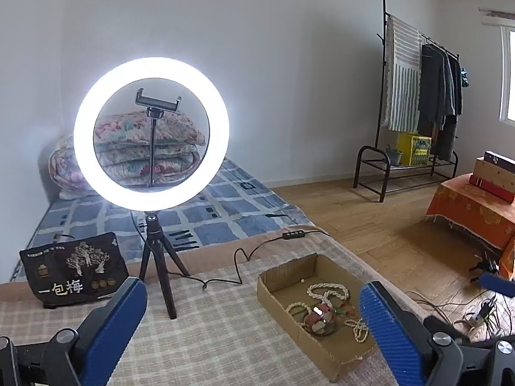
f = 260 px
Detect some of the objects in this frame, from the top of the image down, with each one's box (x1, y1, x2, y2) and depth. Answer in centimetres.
- striped towel: [383, 15, 421, 132]; 165.8 cm
- ring light: [74, 58, 229, 212]; 34.7 cm
- floral folded quilt: [49, 112, 205, 199]; 102.3 cm
- yellow box: [397, 133, 432, 166]; 192.0 cm
- potted plant: [385, 144, 403, 165]; 190.5 cm
- black printed bag: [20, 233, 128, 308]; 46.6 cm
- cardboard box: [258, 254, 375, 382]; 39.1 cm
- pearl necklace: [307, 283, 349, 309]; 53.1 cm
- pearl necklace: [344, 318, 369, 343]; 43.0 cm

